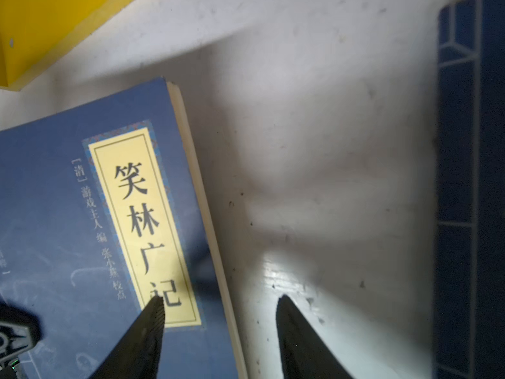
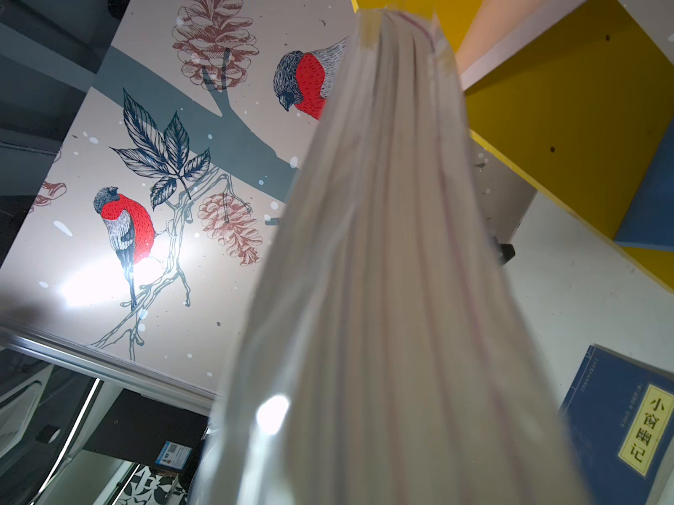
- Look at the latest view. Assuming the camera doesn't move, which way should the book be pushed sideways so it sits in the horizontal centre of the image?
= left
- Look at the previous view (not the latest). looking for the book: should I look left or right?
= left
